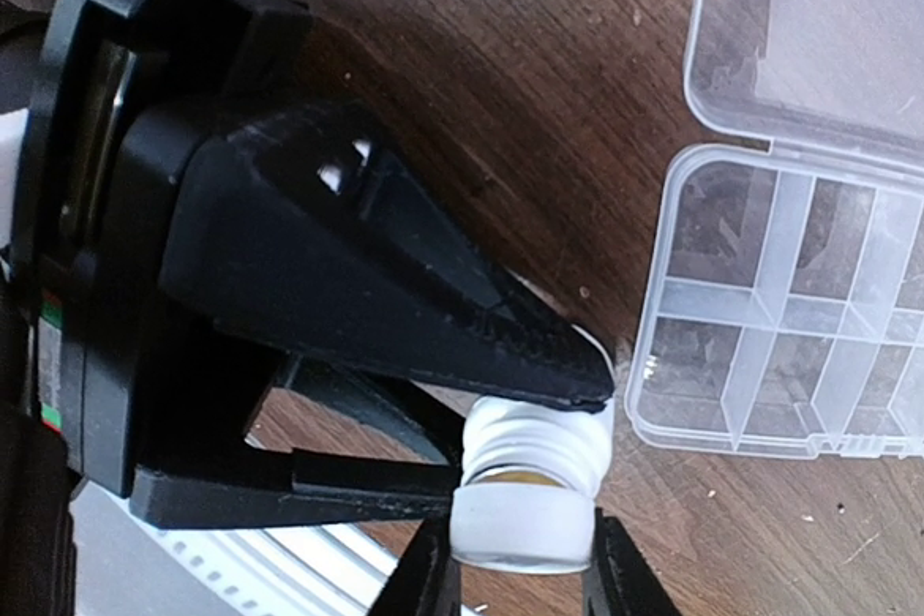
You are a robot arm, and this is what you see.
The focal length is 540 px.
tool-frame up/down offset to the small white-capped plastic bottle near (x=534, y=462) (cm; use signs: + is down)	-2.1
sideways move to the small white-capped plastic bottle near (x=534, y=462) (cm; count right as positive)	+0.2
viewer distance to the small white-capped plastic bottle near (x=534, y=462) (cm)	8.6
